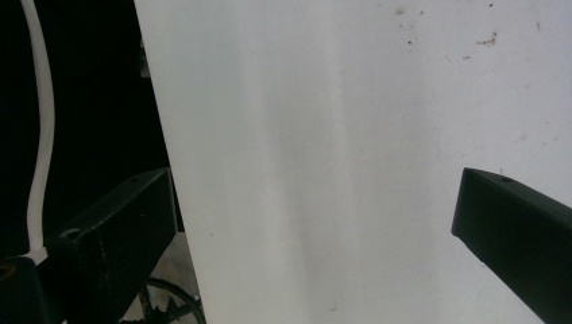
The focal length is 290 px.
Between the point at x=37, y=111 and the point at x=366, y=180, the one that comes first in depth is the point at x=366, y=180.
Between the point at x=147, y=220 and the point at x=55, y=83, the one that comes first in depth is the point at x=147, y=220.
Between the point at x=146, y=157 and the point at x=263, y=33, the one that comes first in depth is the point at x=263, y=33.
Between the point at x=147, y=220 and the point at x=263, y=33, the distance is 6.6 in.
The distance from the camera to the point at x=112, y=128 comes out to 12.6 in.
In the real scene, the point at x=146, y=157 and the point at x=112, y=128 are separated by 1.9 in, point to point.
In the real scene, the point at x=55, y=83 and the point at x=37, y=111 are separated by 1.4 in, point to point.
